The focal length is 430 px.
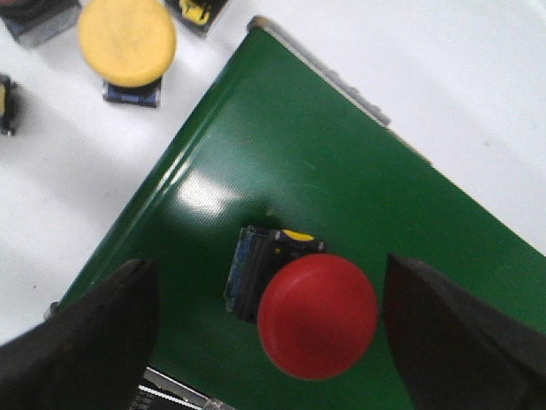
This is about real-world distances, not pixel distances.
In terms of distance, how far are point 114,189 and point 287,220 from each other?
0.359ft

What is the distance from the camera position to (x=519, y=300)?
0.786 feet

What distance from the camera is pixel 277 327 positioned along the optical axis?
0.469 feet

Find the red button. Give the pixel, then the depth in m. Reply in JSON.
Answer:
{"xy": [317, 315], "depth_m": 0.146}

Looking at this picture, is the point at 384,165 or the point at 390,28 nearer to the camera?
the point at 384,165

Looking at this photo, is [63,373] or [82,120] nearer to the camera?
[63,373]

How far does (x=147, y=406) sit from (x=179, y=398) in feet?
0.051

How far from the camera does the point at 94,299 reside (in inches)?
3.59

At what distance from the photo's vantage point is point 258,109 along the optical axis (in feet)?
0.635

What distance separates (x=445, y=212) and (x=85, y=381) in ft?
0.624

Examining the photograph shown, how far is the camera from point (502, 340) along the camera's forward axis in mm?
76

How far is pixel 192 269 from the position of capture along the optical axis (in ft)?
0.636

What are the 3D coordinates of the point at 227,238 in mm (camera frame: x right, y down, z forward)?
(-21, 15, 197)

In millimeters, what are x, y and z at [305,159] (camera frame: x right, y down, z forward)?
(15, -21, 202)

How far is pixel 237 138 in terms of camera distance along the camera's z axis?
19.3 centimetres

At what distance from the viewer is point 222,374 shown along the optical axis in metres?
0.202

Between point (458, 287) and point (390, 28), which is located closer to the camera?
point (458, 287)

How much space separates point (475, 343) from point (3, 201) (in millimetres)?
241
